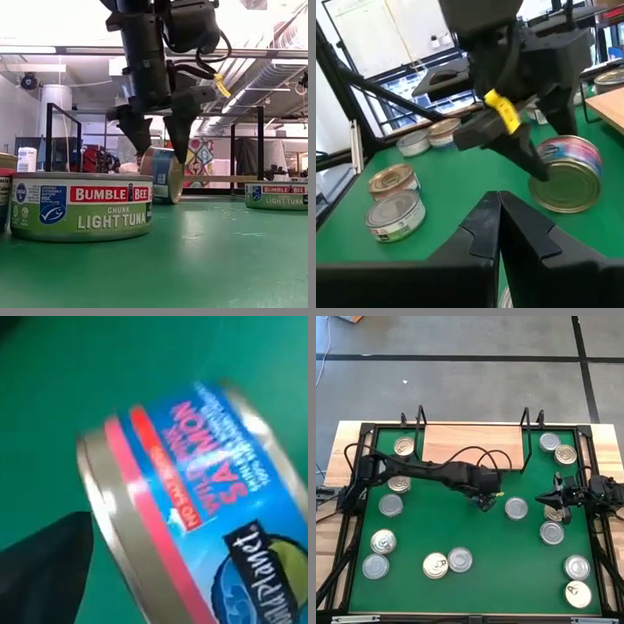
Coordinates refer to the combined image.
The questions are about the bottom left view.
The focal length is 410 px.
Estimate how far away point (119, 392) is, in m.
0.16
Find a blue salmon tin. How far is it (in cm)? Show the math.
Location: (207, 526)
Opposite edges: (122, 573), (302, 482)
Span in the image = √((302 - 122)² + (573 - 482)²) = 202 px
Physical span ≈ 4.2 cm
Depth = focal length × physical span / span in the image = 410 × 4.2 / 202 = 8.5 cm
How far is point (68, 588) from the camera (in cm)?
8.9
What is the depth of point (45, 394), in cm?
16.2
